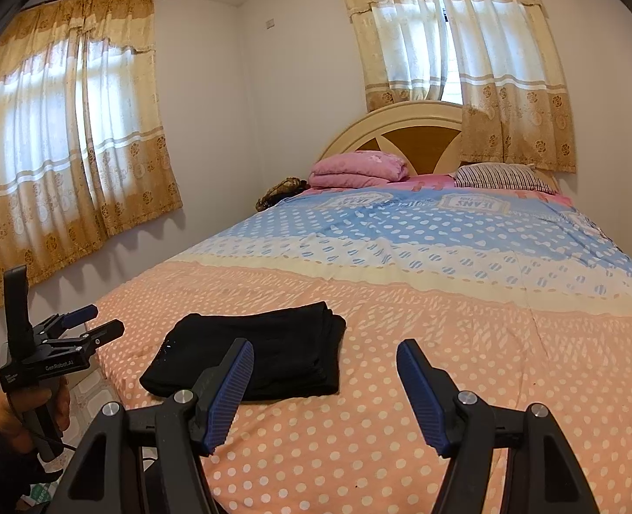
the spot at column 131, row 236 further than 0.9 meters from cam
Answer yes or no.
yes

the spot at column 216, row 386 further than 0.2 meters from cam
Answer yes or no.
no

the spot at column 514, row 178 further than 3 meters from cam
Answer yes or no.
no

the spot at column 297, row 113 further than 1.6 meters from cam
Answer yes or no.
yes

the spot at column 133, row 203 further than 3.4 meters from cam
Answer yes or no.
no

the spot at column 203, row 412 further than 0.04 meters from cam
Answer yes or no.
yes

